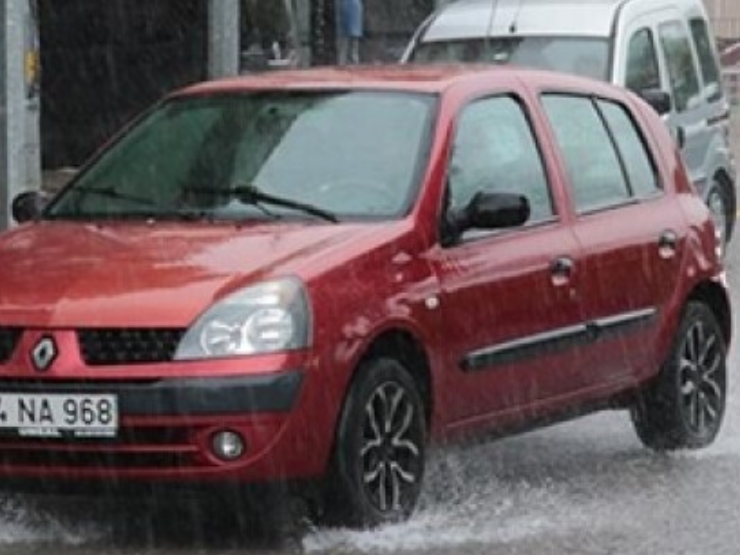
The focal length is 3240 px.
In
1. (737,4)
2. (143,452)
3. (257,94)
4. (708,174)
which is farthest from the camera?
(737,4)

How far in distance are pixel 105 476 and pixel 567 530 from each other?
5.14 feet

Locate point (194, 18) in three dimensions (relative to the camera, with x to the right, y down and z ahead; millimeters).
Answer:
(-1556, -2299, 28765)

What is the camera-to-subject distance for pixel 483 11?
871 inches

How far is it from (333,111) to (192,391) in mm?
1903

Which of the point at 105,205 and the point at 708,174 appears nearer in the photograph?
the point at 105,205

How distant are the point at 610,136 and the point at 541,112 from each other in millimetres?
606

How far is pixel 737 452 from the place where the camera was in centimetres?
1243

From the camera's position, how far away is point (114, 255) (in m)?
10.5

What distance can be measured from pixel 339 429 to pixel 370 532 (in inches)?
16.2

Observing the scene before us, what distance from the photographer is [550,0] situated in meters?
21.8

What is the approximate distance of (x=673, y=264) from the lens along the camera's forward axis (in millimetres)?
12392

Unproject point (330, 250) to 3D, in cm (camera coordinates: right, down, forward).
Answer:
(-13, -9, 1037)

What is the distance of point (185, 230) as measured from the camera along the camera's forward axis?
1073cm

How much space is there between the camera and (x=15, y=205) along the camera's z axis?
11782mm

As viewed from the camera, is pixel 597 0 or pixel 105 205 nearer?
pixel 105 205

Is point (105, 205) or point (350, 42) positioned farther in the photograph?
point (350, 42)

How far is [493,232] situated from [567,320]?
1.61ft

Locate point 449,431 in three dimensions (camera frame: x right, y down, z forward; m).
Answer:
(0.26, 0.51, 10.85)

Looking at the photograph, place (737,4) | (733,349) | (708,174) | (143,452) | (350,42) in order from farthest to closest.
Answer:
(737,4)
(350,42)
(708,174)
(733,349)
(143,452)

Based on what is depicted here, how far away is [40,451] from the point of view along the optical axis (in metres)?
10.1

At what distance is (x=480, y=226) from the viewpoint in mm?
10898

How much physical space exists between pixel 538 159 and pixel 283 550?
2.27 m
